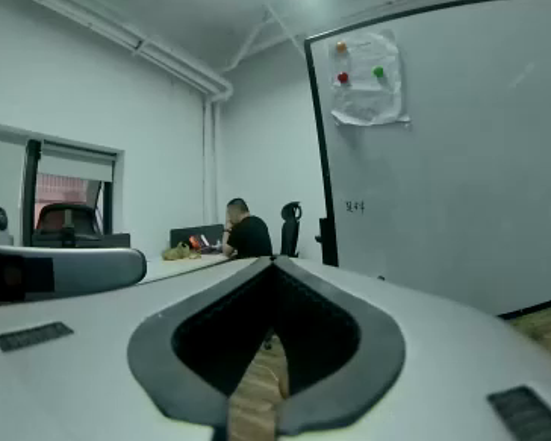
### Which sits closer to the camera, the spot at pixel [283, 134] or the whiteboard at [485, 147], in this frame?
the whiteboard at [485, 147]

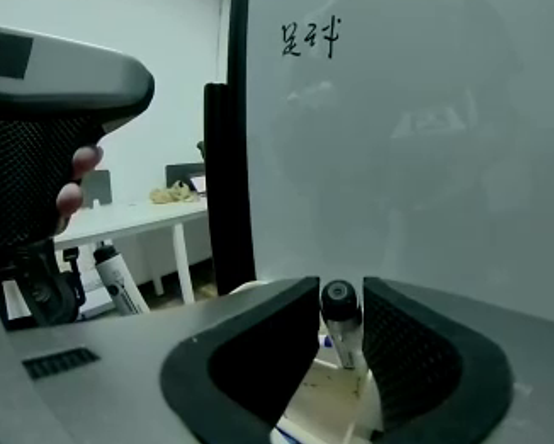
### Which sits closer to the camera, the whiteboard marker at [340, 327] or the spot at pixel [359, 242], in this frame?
the whiteboard marker at [340, 327]

